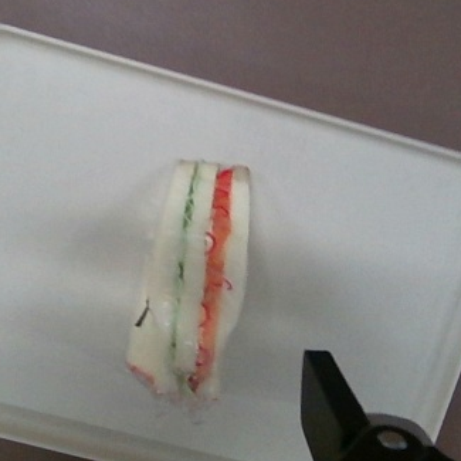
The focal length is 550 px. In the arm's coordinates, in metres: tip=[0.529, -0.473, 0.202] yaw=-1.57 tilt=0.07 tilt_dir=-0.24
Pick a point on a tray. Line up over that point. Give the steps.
Tray: at (10, 217)
Where the gripper would land: (160, 236)
Gap right in the picture ~ -0.098 m
Gap up in the picture ~ 0.010 m
Picture right, in the arm's axes = (cos(yaw), sin(yaw)) = (cos(-1.57), sin(-1.57)) = (0.001, -1.000)
Picture up, in the arm's axes = (-sin(yaw), cos(yaw)) = (1.000, 0.001)
Move = gap right * picture right + gap up * picture up = -0.098 * (0.001, -1.000) + 0.010 * (1.000, 0.001) = (0.010, 0.098) m
New position = tip + move = (0.529, -0.473) + (0.010, 0.098) = (0.539, -0.375) m
Distance to move = sqrt(0.010**2 + 0.098**2) = 0.099 m
Lined up already (within 0.02 m)? 0.099 >= 0.02, so no
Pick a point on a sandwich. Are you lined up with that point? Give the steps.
Sandwich: at (196, 277)
Where the gripper would land: (160, 236)
Gap right in the picture ~ 0.022 m
Gap up in the picture ~ -0.021 m
Picture right, in the arm's axes = (cos(yaw), sin(yaw)) = (cos(-1.57), sin(-1.57)) = (0.001, -1.000)
Picture up, in the arm's axes = (-sin(yaw), cos(yaw)) = (1.000, 0.001)
Move = gap right * picture right + gap up * picture up = 0.022 * (0.001, -1.000) + (-0.021) * (1.000, 0.001) = (-0.021, -0.022) m
New position = tip + move = (0.529, -0.473) + (-0.021, -0.022) = (0.508, -0.495) m
Distance to move = sqrt((-0.021)**2 + (-0.022)**2) = 0.030 m
Lined up (within 0.02 m)? 0.030 >= 0.02, so no
